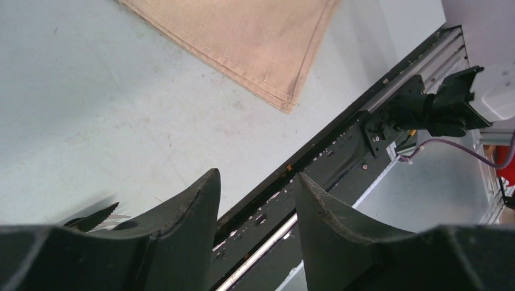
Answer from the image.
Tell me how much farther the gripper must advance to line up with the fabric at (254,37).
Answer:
0.247m
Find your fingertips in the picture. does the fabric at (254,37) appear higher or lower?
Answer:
higher
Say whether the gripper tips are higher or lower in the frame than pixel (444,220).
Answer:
higher
